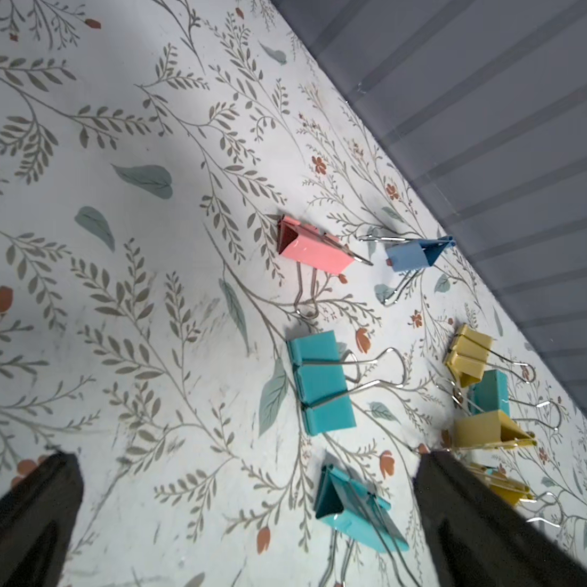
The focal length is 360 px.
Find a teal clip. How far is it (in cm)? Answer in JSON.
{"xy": [352, 510], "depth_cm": 18.3}
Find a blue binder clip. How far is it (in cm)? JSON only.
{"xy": [316, 361], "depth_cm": 20.4}
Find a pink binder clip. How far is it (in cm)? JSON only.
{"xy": [306, 243], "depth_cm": 22.1}
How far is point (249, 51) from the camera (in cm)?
27.0
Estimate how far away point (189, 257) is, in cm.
19.2
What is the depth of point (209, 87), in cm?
23.6
